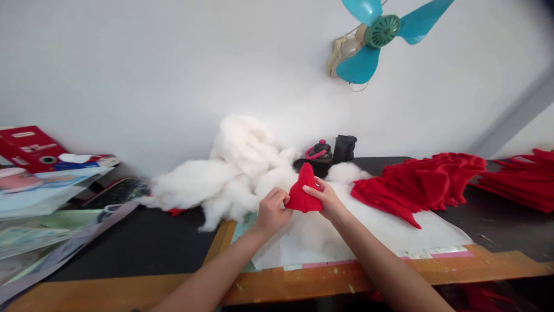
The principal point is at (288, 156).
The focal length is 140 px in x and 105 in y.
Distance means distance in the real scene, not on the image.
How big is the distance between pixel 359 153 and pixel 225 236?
722mm

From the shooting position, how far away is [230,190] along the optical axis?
373mm

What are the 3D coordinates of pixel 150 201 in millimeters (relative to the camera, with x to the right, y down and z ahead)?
(-407, 177, 403)

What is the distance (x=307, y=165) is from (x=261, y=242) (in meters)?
0.228

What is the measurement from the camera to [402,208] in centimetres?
38.7

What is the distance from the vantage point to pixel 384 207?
0.396 meters

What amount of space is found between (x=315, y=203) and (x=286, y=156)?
0.372 metres

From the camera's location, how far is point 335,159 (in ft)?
2.230

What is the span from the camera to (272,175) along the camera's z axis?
0.405 metres

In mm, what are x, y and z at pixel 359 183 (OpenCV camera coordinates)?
(240, 124, 467)

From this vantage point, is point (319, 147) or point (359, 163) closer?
point (319, 147)

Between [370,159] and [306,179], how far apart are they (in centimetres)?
60.9

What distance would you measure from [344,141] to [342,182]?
23.0 centimetres

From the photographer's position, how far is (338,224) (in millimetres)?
287

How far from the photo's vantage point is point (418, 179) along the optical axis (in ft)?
1.311

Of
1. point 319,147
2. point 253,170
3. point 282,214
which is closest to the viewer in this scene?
point 282,214

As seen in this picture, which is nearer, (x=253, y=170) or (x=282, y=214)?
(x=282, y=214)

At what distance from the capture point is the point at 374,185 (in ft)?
1.446

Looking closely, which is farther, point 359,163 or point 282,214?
point 359,163

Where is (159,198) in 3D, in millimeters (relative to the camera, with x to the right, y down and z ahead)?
(-367, 161, 388)

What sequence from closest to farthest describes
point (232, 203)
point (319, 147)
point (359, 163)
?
point (232, 203), point (319, 147), point (359, 163)

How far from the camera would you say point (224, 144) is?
1.355ft

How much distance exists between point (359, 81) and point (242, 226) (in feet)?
1.974
